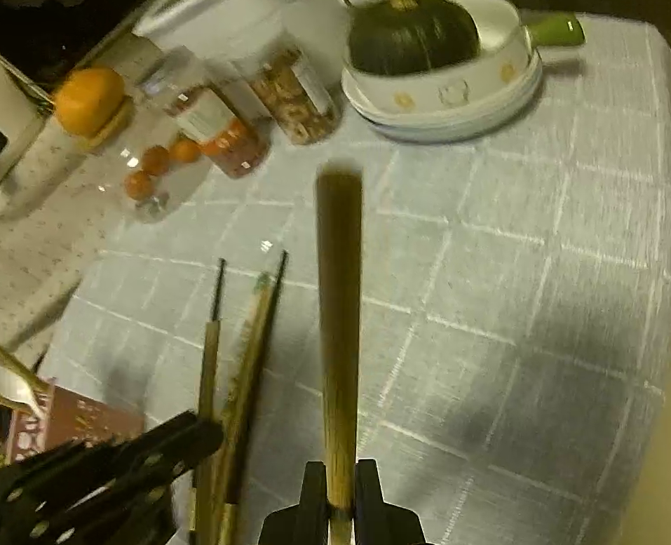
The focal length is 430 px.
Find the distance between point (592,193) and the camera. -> 257mm
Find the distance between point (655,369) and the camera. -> 187mm
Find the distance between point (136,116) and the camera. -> 417mm
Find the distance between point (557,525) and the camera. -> 172mm
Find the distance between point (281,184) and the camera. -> 400mm
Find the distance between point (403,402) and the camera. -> 246mm
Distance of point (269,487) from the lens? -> 253mm
